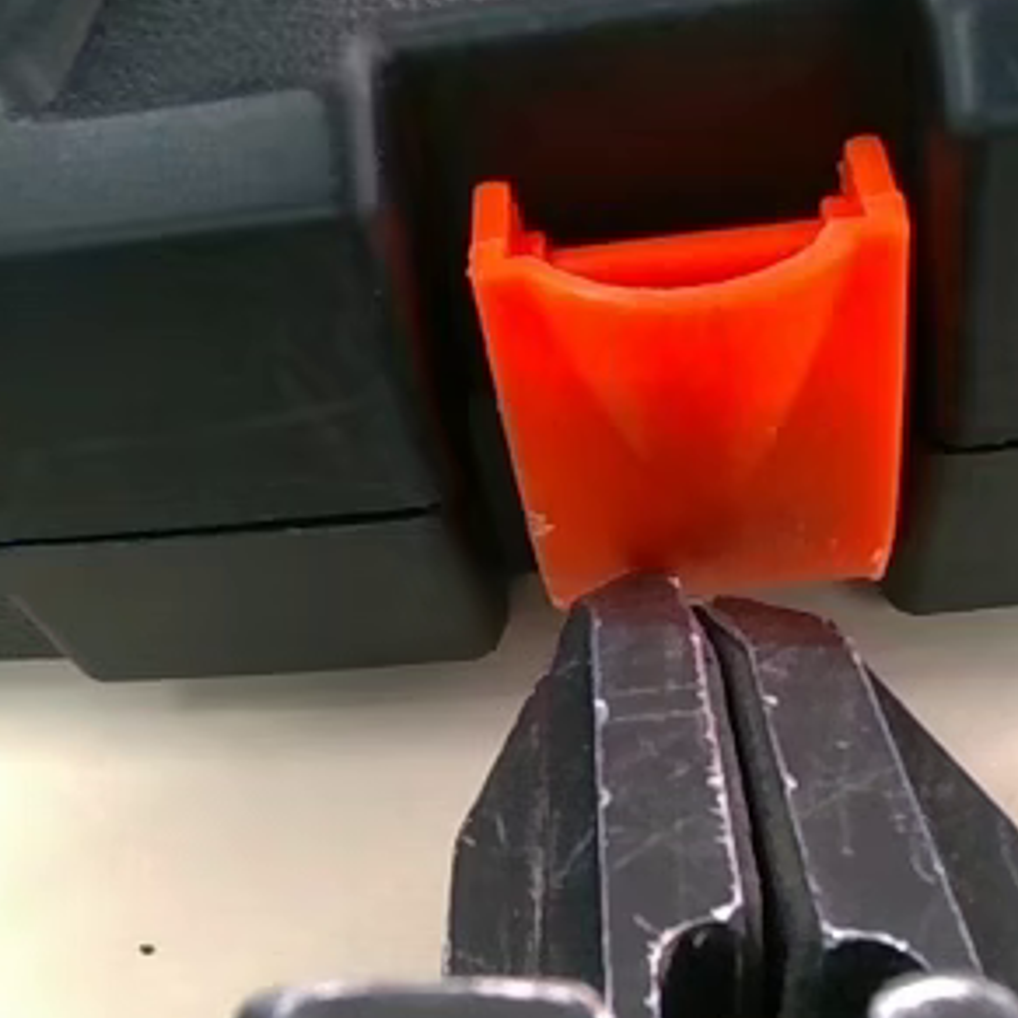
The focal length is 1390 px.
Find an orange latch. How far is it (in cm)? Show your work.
Pixel: (694, 390)
Edges: (496, 403), (906, 353)
Span in the image = sqrt((906 - 496)**2 + (403 - 353)**2) = 413 px
True span ~ 2.7 cm
Depth = focal length * true span / span in the image = 1390 * 2.7 / 413 = 9.1 cm
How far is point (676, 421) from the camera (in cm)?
9.0
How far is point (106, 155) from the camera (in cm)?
8.3
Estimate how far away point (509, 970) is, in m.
0.062
